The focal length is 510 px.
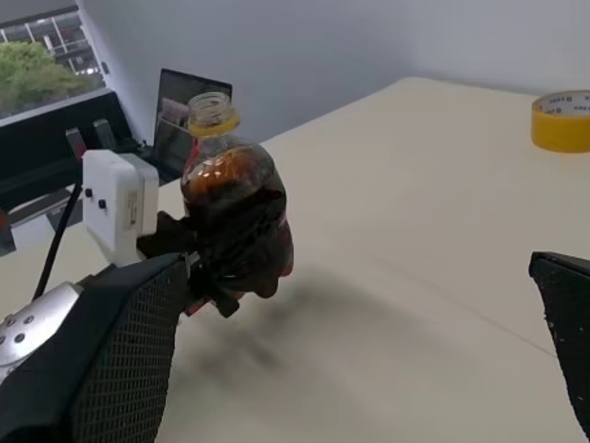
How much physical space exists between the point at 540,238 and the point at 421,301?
0.123 metres

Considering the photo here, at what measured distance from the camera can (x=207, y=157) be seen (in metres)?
0.338

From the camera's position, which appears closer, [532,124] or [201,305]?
[201,305]

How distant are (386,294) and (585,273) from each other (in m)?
0.324

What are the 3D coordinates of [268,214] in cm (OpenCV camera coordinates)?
(-1.8, -0.5, 35.2)

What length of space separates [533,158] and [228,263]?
375 millimetres

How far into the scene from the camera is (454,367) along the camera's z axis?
0.325m

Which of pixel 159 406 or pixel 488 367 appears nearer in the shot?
pixel 159 406

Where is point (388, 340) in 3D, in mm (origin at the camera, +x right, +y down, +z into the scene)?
(66, 83, 358)

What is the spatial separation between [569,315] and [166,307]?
0.230 feet

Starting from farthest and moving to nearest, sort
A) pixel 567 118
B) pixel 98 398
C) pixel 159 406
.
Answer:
pixel 567 118 → pixel 159 406 → pixel 98 398

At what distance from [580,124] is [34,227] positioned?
88.9cm

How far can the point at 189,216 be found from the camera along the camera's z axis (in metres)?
0.346

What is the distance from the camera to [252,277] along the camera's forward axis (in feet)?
1.181

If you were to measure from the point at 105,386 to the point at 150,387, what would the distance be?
1.6 centimetres

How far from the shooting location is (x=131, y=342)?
7.3cm

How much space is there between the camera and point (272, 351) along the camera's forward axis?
0.370 m

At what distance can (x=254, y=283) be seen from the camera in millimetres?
363

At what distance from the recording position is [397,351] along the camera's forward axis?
346 mm

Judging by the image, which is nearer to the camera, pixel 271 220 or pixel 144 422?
pixel 144 422

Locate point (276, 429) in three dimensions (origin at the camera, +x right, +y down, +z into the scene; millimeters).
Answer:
(-11, 127, 312)

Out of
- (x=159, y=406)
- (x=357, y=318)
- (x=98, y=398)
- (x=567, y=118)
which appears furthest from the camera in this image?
(x=567, y=118)

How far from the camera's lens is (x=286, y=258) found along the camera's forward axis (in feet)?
1.267
